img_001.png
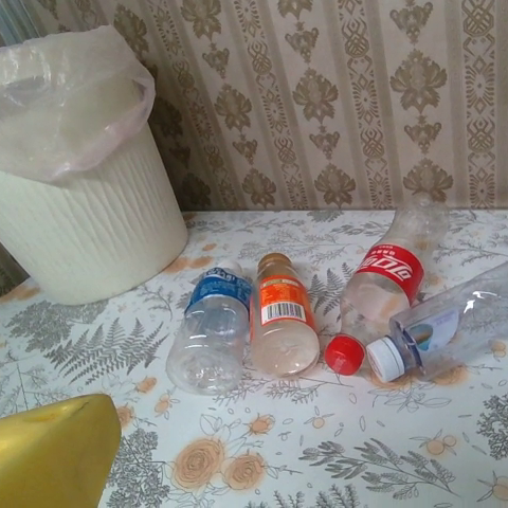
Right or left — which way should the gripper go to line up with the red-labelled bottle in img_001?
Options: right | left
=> right
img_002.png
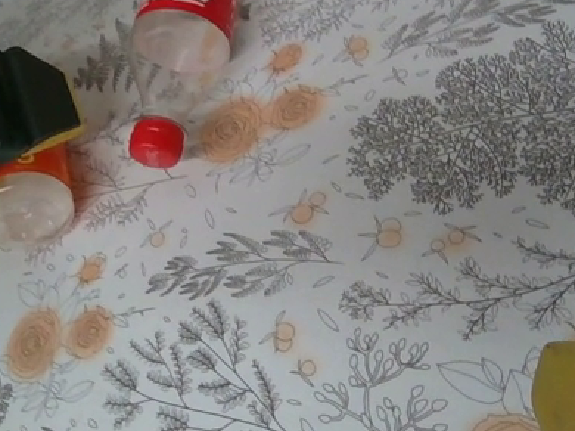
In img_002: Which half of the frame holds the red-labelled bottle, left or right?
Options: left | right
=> left
